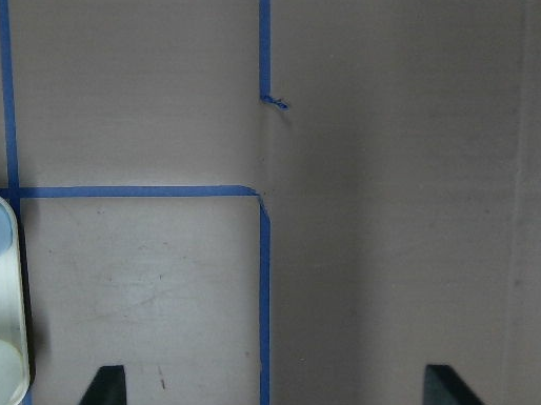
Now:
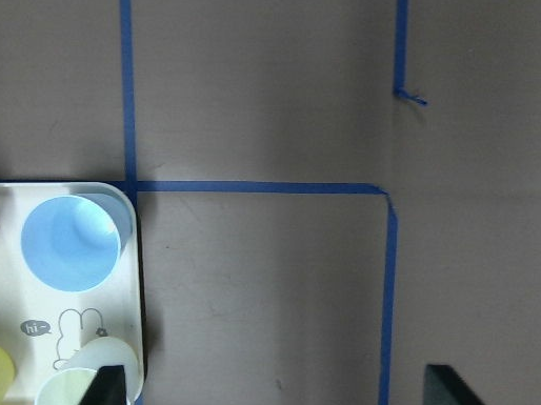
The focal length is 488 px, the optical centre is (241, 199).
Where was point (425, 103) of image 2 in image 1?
[290, 107]
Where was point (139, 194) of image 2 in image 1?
[22, 200]
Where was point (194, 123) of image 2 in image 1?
[71, 131]
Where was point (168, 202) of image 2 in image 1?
[50, 208]
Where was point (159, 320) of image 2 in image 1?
[45, 322]
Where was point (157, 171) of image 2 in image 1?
[38, 178]
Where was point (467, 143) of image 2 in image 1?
[331, 146]
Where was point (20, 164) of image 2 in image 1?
out of view
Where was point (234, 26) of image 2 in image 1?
[105, 40]
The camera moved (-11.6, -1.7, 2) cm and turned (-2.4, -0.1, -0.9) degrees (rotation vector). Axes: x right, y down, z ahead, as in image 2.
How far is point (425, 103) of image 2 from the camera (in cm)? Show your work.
Match in image 1: (290, 107)
Lens distortion: small
Without the rotation = (290, 107) rotated by (2.4, 0.1, 0.9) degrees = (293, 86)
Shift in x = 293 - 425 = -132 px
Pixels from centre = 293 - 241 = 52 px
Depth = (focal length * move right - pixels from centre * move ahead) / shift = (488 * (-11.6) - 52 * 2) / (-132) = (-5660.8 - 104) / (-132) = -5764.8 / (-132) = 43.7 cm
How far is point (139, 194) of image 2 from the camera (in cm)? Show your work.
Match in image 1: (22, 200)
Lens distortion: small
Without the rotation = (22, 200) rotated by (2.4, 0.1, 0.9) degrees = (23, 176)
Shift in x = 23 - 139 = -116 px
Pixels from centre = 23 - 241 = -218 px
Depth = (focal length * move right - pixels from centre * move ahead) / shift = (488 * (-11.6) - (-218) * 2) / (-116) = (-5660.8 - (-436)) / (-116) = -5224.8 / (-116) = 45.0 cm
